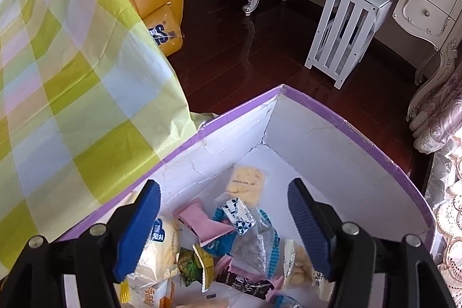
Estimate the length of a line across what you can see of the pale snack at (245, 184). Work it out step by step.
Physical span ≈ 3.9 cm
Endpoints: (230, 178), (261, 190)
Span in the image = √((261 - 230)² + (190 - 178)²) = 33 px
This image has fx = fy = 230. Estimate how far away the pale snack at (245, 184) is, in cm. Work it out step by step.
Distance from the camera = focal length × physical span / span in the image = 230 × 3.9 / 33 = 27.2 cm
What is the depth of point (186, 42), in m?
1.199
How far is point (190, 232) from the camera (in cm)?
23.7
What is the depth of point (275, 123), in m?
0.277
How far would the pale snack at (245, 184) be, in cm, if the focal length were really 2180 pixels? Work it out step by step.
Distance from the camera = focal length × physical span / span in the image = 2180 × 3.9 / 33 = 257.6 cm
